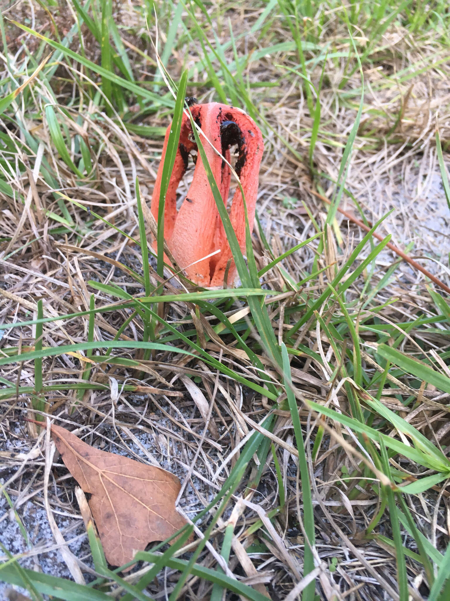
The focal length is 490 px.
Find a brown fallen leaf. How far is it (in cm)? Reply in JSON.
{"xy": [122, 496], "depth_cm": 14.3}
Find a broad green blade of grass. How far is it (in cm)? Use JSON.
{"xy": [104, 71], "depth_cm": 21.5}
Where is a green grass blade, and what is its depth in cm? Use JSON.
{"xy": [171, 163], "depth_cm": 15.2}
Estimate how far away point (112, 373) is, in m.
0.162
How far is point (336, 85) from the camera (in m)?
0.272
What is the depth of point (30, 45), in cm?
23.1
